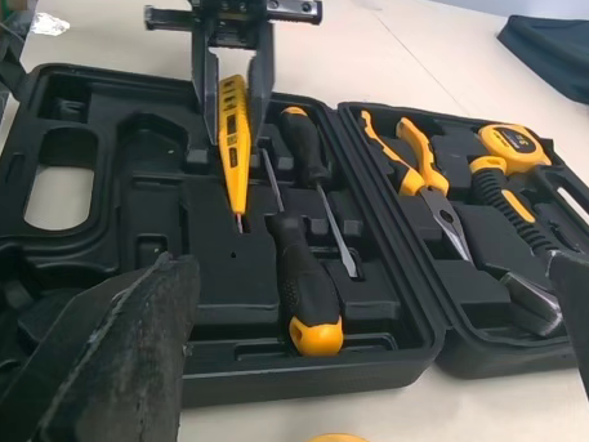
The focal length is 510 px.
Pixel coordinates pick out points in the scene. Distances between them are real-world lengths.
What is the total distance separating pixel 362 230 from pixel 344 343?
75 mm

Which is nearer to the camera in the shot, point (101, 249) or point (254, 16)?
point (101, 249)

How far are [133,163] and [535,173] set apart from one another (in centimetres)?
29.4

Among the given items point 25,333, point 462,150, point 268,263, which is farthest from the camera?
point 462,150

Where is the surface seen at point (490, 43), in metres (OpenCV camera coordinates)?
(0.299, -0.273, 0.752)

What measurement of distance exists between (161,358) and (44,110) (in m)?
0.268

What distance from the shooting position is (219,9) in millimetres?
298

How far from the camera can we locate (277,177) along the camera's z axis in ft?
1.051

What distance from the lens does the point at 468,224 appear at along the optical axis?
310 mm

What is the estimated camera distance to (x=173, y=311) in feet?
0.283

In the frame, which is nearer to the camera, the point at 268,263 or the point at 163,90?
the point at 268,263

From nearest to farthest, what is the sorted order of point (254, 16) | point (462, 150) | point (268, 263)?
point (268, 263), point (254, 16), point (462, 150)

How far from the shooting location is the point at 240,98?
1.065 feet

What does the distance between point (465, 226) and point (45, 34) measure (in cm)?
35.2

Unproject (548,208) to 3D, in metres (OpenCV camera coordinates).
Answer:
(0.183, -0.009, 0.352)

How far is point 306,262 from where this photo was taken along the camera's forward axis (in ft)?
0.813

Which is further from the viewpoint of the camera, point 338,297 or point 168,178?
point 168,178

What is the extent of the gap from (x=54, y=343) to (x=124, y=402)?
0.44 inches

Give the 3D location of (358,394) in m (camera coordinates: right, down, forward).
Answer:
(0.029, 0.078, 0.226)

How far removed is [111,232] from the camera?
23.8 cm

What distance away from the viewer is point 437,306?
244mm

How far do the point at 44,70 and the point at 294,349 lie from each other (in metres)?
0.230

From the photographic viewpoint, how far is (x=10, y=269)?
21.5 cm
